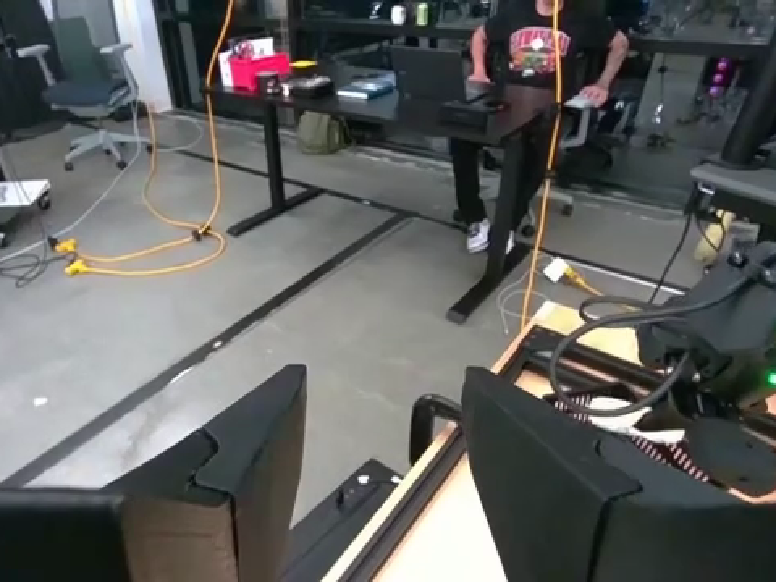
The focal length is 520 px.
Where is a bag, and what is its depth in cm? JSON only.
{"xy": [322, 134], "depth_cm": 401.3}
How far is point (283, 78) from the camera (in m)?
2.442
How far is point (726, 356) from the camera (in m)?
0.384
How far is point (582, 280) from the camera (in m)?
2.444
